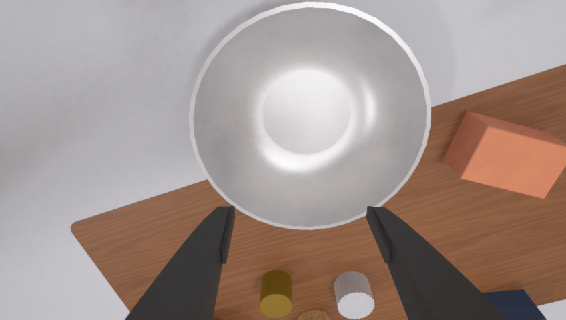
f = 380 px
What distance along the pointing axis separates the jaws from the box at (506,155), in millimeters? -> Approx. 100 mm
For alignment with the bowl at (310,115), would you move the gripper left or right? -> Right
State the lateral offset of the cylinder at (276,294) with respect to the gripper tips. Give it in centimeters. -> Left by 1.2 cm
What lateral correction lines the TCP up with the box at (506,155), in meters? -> Right by 0.156 m
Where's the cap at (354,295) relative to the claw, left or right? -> Right
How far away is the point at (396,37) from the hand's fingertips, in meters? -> Approx. 0.131 m
